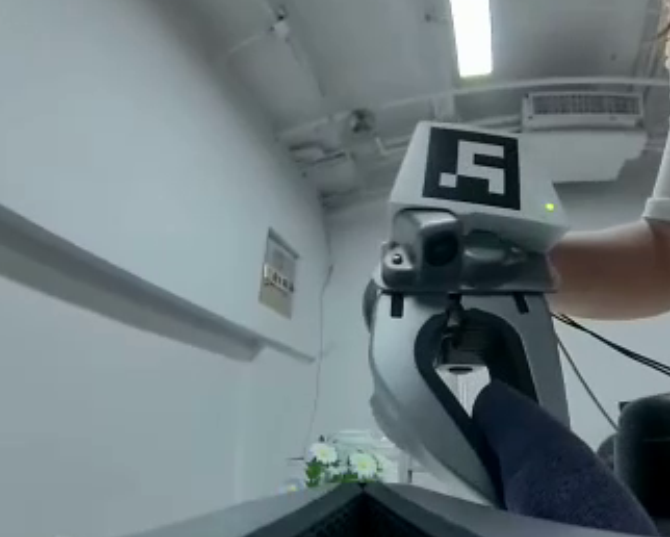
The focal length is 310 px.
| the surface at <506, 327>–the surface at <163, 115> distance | 1765mm |
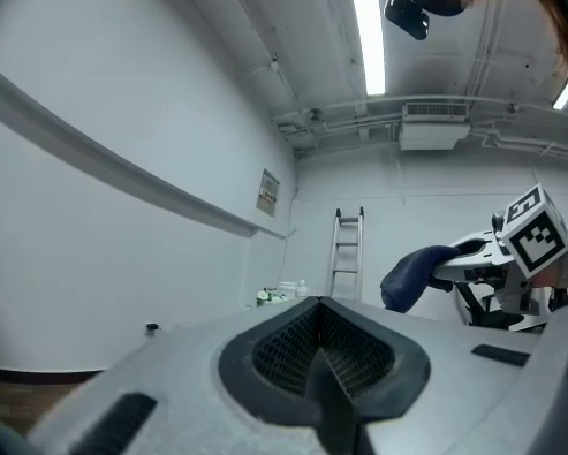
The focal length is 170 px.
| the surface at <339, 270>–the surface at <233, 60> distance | 2885mm |
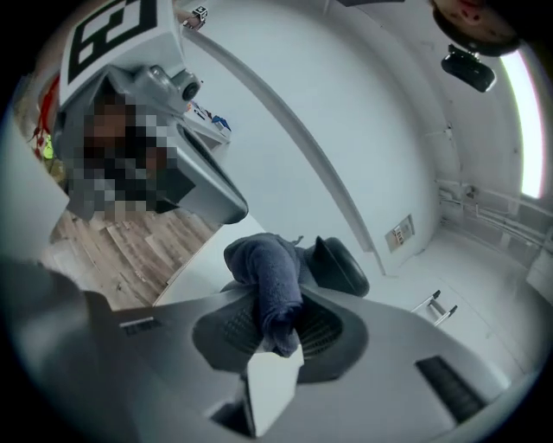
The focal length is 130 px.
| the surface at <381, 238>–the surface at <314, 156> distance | 1467mm |
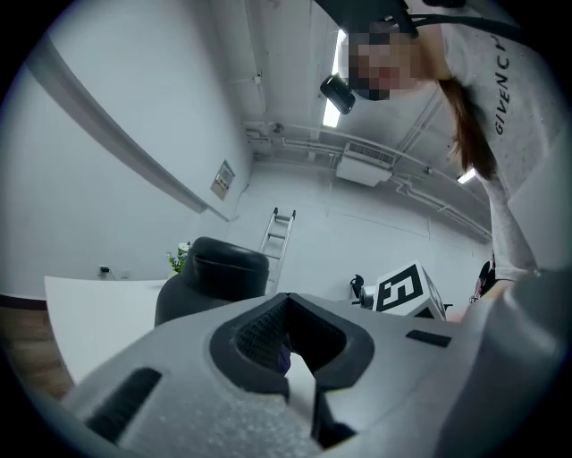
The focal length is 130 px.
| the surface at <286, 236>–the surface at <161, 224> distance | 1819mm |
